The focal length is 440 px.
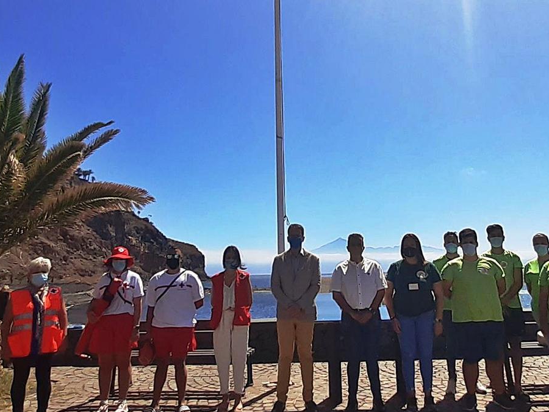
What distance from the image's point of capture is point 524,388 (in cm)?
536

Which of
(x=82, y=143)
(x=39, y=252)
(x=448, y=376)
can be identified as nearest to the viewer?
(x=448, y=376)

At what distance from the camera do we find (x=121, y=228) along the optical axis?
2948 inches

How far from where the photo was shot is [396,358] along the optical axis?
210 inches

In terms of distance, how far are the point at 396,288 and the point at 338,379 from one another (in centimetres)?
139

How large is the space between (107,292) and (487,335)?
4162 mm

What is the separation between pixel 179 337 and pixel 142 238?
260 ft

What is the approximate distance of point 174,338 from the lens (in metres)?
4.86

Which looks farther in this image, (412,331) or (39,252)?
(39,252)

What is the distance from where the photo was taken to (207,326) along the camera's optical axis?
6.43 m

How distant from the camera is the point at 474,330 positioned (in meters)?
4.67

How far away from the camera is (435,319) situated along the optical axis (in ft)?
16.0

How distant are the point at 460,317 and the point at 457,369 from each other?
2.10 metres

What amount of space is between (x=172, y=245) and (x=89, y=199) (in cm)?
266

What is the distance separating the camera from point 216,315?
5.05 m

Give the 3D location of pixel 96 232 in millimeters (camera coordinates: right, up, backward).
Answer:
(-27320, -4140, -68914)

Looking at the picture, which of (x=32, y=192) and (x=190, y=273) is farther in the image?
(x=32, y=192)

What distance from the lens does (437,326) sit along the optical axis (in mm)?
4842

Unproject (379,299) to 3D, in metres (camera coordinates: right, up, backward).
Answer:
(1.20, -1.06, -4.87)

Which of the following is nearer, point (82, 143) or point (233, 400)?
point (233, 400)

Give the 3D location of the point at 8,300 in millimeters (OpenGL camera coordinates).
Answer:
(-2709, -969, -4640)

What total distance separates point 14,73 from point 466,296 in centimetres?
777

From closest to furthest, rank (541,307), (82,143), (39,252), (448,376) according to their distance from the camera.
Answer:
(541,307) → (448,376) → (82,143) → (39,252)
